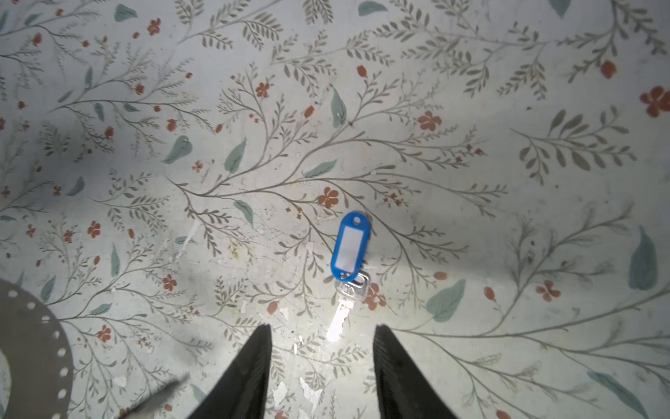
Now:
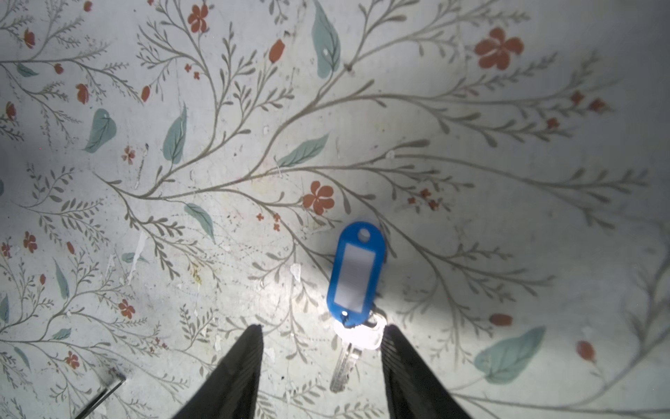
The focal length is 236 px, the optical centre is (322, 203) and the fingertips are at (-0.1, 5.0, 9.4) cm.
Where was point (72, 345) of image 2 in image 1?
[108, 319]
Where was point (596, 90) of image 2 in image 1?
[477, 144]
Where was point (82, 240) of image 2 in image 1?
[143, 227]
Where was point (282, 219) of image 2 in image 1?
[303, 211]
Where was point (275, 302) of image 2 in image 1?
[292, 271]
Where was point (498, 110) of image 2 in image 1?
[431, 151]
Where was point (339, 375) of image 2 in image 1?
[336, 325]
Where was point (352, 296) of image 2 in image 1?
[347, 263]
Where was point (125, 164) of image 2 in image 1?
[193, 172]
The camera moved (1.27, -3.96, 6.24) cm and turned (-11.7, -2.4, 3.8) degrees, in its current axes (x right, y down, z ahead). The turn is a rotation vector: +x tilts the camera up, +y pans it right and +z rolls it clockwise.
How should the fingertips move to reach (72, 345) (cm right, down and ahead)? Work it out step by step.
Same point in image 1: (108, 319)
Lens distortion: small
Corrected for the turn = (108, 319) rotated by (11.7, 2.4, -3.8) degrees = (146, 273)
Parallax in x = 146 - 72 = 74 px
Pixels from centre = 146 - 322 = -176 px
Depth = (focal length · move right - pixels from centre · move ahead) / parallax = (236 · 1.27 - (-176) · 6.24) / 74 = (299.72 - (-1098.24)) / 74 = 1397.96 / 74 = 18.9 cm
Right of the camera ≈ -20.2 cm
Down from the camera ≈ 10.7 cm
Offset = (right, down, depth) - fingertips = (-20.2, 10.7, 18.9) - (-0.1, 5.0, 9.4) = (-20.1, 5.7, 9.5) cm
If I closed now, would that point be between the fingertips? no
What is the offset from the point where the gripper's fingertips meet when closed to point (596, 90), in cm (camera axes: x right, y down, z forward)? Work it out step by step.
Same point in image 1: (477, 144)
Lens distortion: small
Corrected for the turn = (477, 144) rotated by (11.7, 2.4, -3.8) degrees = (499, 74)
Parallax in x = 499 - 596 = -97 px
Pixels from centre = 499 - 322 = 177 px
Depth = (focal length · move right - pixels from centre · move ahead) / parallax = (236 · 1.27 - 177 · 6.24) / (-97) = (299.72 - 1104.48) / (-97) = -804.76 / (-97) = 8.3 cm
Right of the camera ≈ 9.7 cm
Down from the camera ≈ -3.7 cm
Offset = (right, down, depth) - fingertips = (9.7, -3.7, 8.3) - (-0.1, 5.0, 9.4) = (9.8, -8.7, -1.1) cm
If I closed now, would that point be between the fingertips? no
